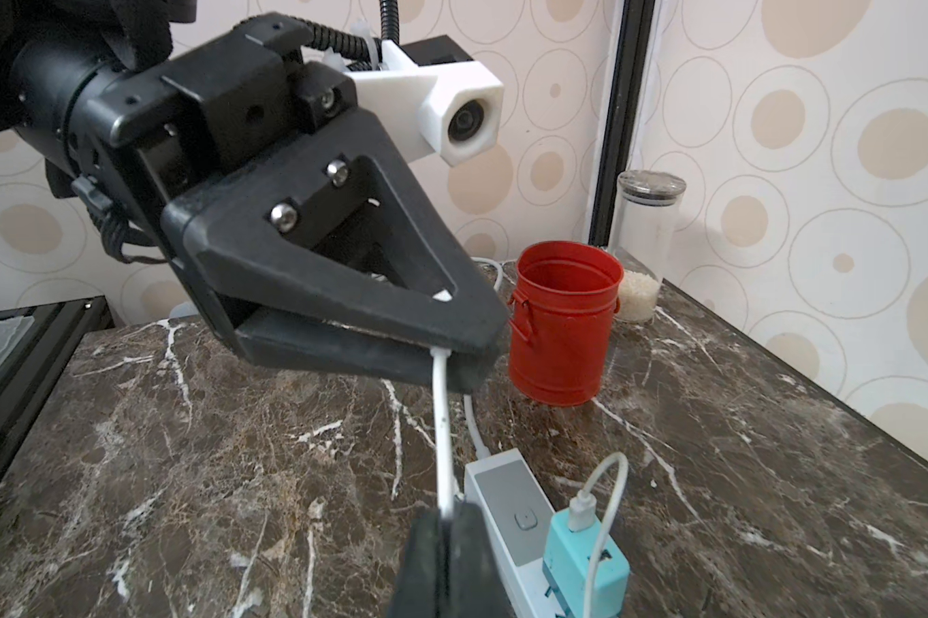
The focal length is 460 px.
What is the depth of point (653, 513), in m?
0.334
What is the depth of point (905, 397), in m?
0.420
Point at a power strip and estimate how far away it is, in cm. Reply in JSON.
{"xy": [505, 490], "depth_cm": 31.3}
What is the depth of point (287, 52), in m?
0.132
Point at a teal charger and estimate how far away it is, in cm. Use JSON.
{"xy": [568, 547], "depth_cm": 23.6}
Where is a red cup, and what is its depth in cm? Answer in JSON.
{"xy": [564, 303], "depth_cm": 37.6}
